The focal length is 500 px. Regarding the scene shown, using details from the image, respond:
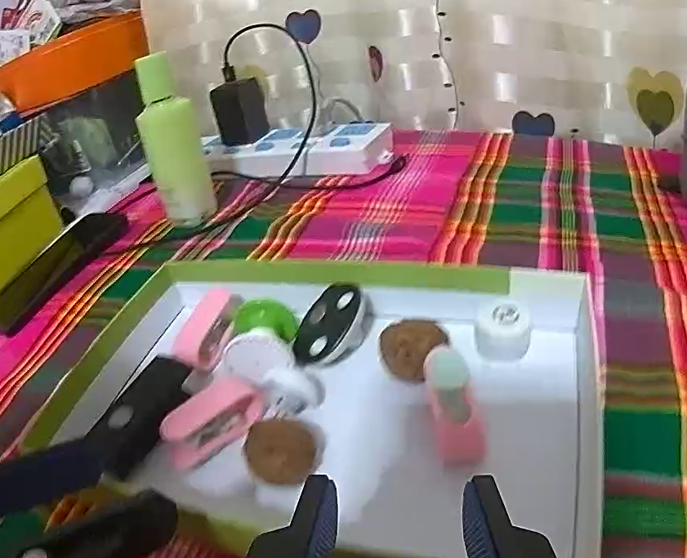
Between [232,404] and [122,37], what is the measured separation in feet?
1.730

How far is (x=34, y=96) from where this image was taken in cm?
53.1

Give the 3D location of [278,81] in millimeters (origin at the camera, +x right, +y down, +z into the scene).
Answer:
(-85, -254, 605)

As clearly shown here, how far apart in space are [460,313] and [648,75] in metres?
0.392

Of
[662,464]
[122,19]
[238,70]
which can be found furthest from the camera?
[238,70]

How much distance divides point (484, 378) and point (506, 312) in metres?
0.032

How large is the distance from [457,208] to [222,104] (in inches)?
10.62

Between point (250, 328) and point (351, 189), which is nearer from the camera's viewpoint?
point (250, 328)

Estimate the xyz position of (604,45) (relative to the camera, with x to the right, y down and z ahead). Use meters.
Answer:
(0.257, -0.256, 0.433)

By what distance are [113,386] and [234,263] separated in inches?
3.78

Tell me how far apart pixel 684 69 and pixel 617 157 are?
0.444 feet

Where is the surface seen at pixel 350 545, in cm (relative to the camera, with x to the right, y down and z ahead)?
(0.1, 7.6, 13.0)

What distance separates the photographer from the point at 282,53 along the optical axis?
0.586 meters

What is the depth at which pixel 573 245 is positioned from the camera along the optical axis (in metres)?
0.299

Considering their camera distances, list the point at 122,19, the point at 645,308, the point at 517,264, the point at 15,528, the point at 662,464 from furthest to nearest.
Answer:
the point at 122,19, the point at 517,264, the point at 645,308, the point at 15,528, the point at 662,464

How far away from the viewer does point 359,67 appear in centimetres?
55.4

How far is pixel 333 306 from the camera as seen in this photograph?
0.815ft

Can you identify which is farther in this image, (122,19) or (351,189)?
(122,19)

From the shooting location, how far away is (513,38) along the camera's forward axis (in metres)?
0.455

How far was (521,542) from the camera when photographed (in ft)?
0.265

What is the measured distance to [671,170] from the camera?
382 mm

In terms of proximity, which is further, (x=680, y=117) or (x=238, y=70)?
(x=238, y=70)

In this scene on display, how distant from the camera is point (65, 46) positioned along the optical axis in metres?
0.484
